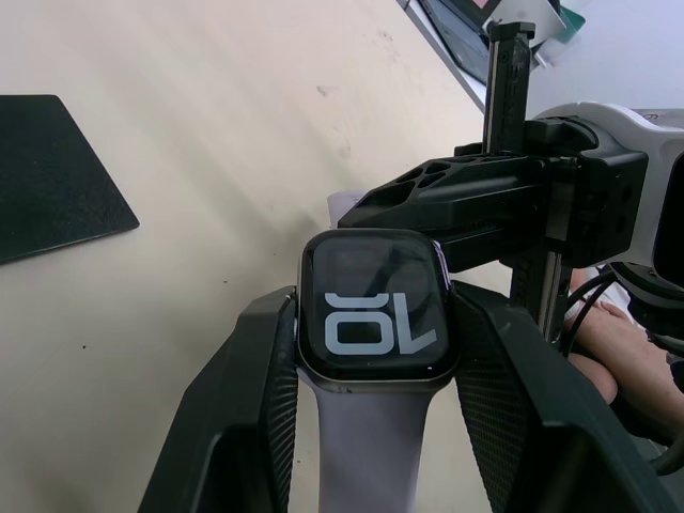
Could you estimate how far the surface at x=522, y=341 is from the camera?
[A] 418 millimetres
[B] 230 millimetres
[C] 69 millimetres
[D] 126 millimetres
C
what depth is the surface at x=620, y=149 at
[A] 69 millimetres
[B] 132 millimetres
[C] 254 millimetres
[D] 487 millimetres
B
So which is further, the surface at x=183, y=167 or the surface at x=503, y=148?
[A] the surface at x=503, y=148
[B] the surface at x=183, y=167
B
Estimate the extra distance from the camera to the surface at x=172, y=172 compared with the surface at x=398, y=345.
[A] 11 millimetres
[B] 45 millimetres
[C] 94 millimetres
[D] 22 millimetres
C
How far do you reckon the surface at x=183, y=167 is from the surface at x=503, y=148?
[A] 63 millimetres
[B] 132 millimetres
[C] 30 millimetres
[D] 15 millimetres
B
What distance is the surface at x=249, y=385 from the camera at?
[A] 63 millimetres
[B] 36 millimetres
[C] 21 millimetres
A
